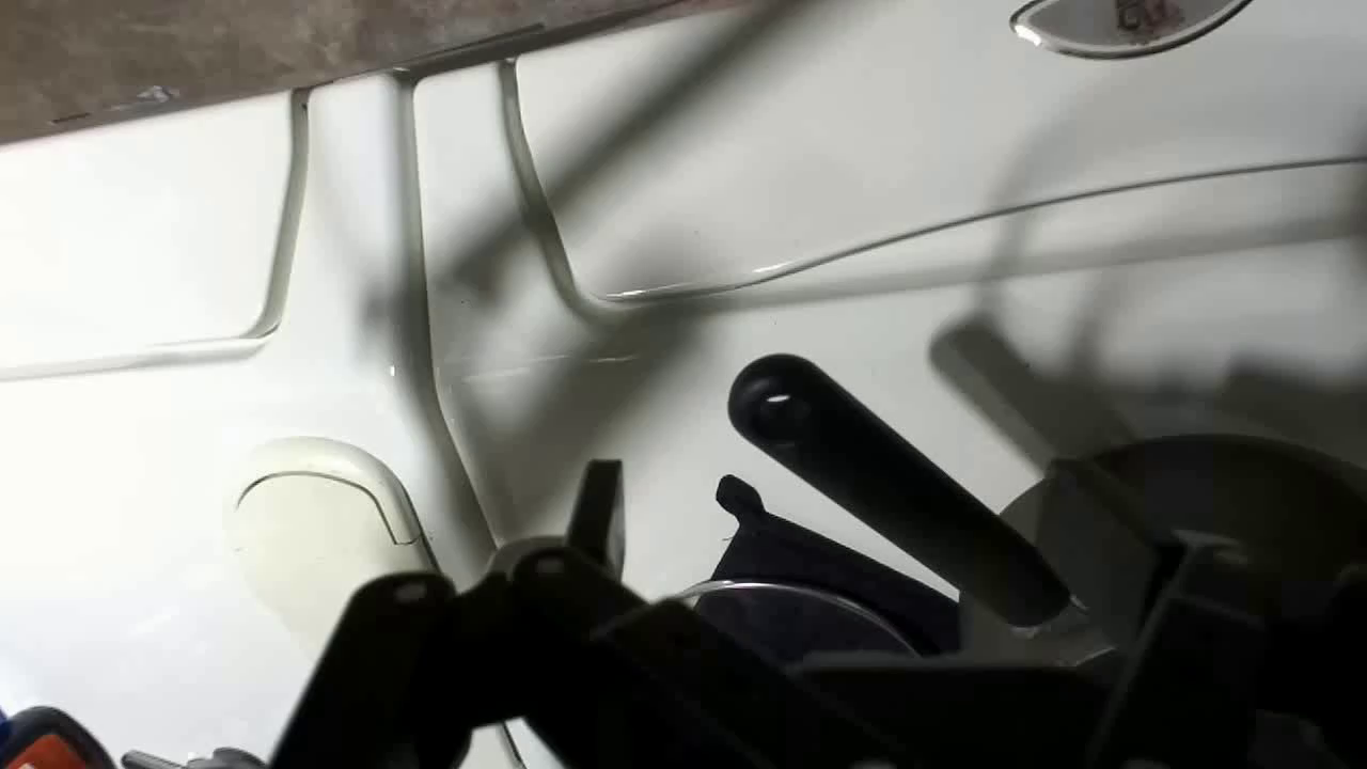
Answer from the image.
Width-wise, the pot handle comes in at 2.7 centimeters.
